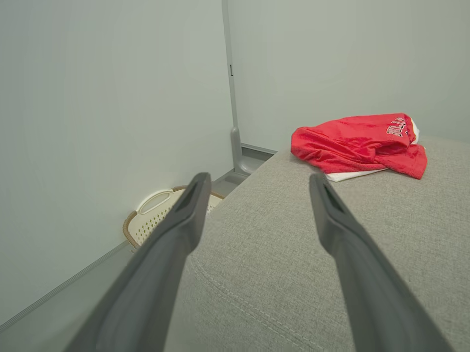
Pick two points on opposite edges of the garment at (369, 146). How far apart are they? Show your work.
Actual size ≈ 22.2 cm
Edge pixels: (290, 149), (422, 145)
Size in the image = sqrt((422 - 290)^2 + (149 - 145)^2) = 132 px
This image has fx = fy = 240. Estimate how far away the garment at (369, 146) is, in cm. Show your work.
Distance = focal length * actual size / size in the image = 240 * 22.2 / 132 = 40.4 cm
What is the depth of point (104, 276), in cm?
59.9
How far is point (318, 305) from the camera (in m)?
0.221
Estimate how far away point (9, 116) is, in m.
0.393
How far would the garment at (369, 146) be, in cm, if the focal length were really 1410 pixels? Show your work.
Distance = focal length * actual size / size in the image = 1410 * 22.2 / 132 = 237.1 cm
